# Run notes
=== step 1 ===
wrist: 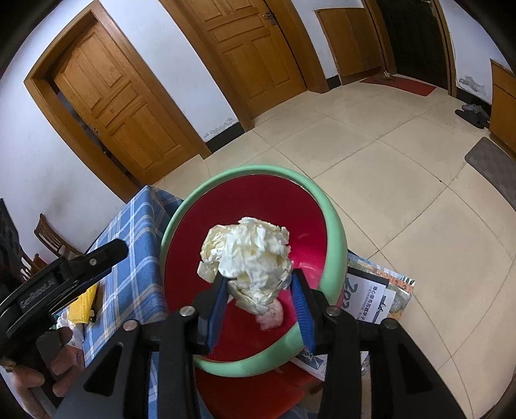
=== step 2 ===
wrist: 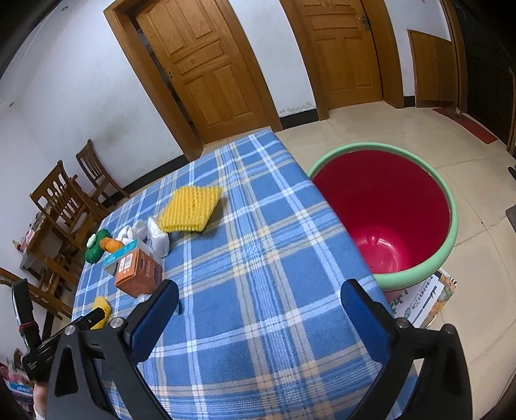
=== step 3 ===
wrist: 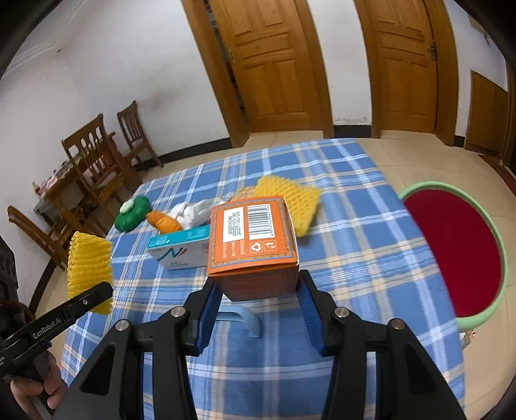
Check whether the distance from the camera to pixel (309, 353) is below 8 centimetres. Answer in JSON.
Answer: {"estimate": false}
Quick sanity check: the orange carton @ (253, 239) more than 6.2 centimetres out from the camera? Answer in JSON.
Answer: {"estimate": true}
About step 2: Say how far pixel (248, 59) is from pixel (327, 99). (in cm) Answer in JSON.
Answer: {"estimate_cm": 87.8}
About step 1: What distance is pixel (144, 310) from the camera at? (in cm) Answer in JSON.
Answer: {"estimate_cm": 16.6}
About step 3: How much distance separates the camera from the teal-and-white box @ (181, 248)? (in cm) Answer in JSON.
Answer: {"estimate_cm": 20.7}
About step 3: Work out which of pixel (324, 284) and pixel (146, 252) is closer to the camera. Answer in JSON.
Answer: {"estimate": "pixel (324, 284)"}
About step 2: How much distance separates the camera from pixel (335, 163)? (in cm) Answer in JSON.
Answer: {"estimate_cm": 31.5}
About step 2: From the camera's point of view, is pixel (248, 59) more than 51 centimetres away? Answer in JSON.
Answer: {"estimate": true}
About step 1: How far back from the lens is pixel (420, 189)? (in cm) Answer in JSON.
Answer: {"estimate_cm": 64.5}
